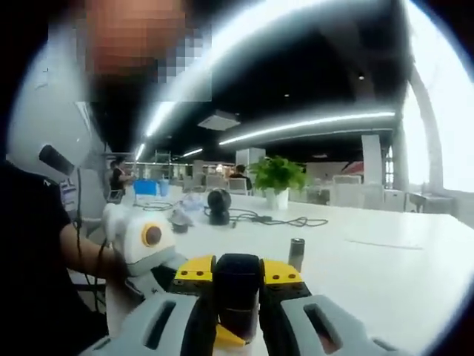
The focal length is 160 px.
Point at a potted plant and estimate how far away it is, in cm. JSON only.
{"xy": [278, 174], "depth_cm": 85.1}
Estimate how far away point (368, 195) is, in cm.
102.3
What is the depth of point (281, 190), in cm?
87.2
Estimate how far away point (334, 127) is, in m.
3.670
